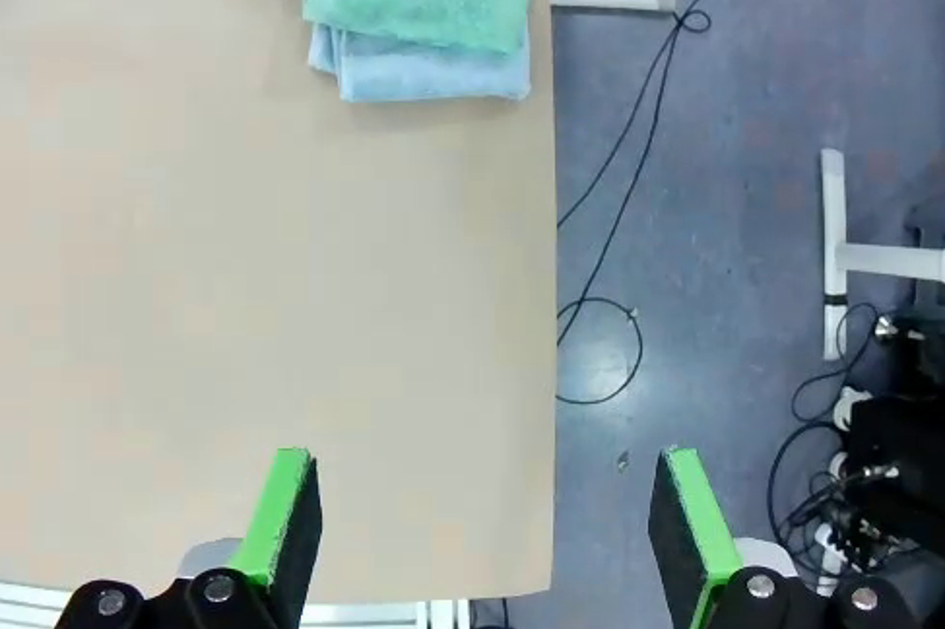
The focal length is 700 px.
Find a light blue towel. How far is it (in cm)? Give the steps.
Pixel: (375, 68)
Endpoints: (309, 63), (528, 69)
Size in the image = sqrt((528 - 309)^2 + (69 - 63)^2) = 219 px
Actual size ≈ 17.7 cm
Depth = focal length * actual size / size in the image = 700 * 17.7 / 219 = 56.6 cm
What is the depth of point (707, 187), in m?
1.501
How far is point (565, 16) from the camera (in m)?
1.443
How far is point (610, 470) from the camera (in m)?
1.531
